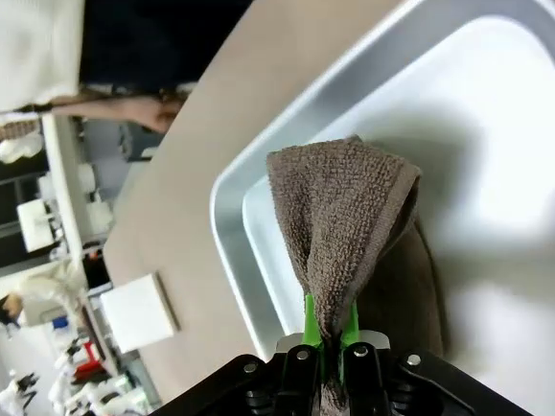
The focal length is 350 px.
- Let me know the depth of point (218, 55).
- 279 mm
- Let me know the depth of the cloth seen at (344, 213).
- 120 mm
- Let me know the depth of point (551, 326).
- 123 mm
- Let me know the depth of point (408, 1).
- 131 mm
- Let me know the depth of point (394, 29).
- 143 mm
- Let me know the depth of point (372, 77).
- 169 mm
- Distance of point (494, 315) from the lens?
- 149 mm
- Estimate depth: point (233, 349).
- 386 mm
